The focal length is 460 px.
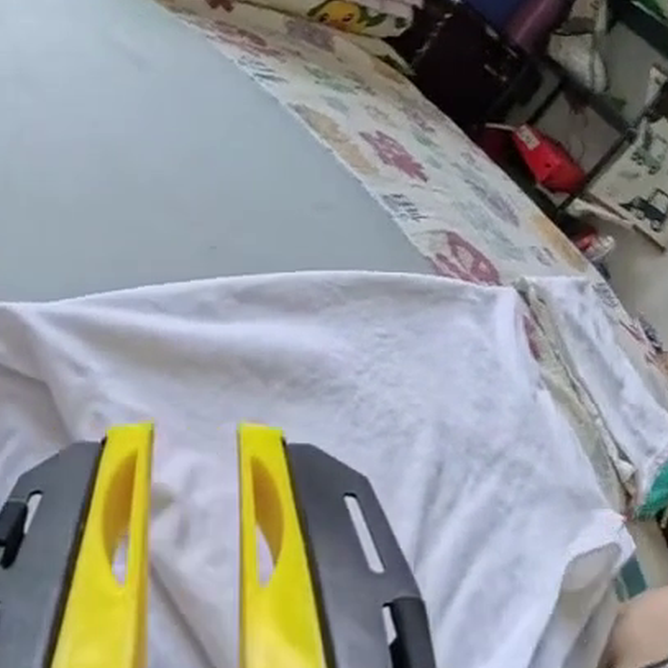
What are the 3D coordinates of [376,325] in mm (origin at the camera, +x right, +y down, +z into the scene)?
(41, -8, 446)

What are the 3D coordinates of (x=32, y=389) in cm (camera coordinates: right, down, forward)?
(-18.3, 3.0, 24.0)

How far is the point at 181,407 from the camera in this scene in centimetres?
27.4

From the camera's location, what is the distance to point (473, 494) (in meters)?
0.401

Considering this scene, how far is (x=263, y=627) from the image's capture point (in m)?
0.064

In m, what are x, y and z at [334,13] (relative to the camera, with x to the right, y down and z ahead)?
(0.073, -1.112, 1.451)

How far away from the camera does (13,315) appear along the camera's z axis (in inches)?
9.04

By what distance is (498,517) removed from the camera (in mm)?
408

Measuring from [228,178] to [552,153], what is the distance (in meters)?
2.193

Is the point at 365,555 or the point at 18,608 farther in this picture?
the point at 365,555

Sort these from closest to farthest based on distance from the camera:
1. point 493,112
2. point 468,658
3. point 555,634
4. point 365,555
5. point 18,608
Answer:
point 18,608 < point 365,555 < point 468,658 < point 555,634 < point 493,112

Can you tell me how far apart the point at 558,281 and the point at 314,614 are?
93.9 cm

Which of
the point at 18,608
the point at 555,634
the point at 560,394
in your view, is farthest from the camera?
the point at 560,394

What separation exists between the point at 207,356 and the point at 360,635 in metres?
0.259

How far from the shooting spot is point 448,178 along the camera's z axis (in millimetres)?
1071

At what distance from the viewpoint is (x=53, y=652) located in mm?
50

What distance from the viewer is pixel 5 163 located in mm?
340

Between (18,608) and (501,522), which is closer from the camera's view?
(18,608)

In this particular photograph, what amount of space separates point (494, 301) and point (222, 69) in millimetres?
588

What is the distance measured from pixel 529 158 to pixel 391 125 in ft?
4.845

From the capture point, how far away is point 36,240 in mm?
307

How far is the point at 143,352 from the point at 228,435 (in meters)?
0.077

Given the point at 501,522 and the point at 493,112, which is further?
the point at 493,112
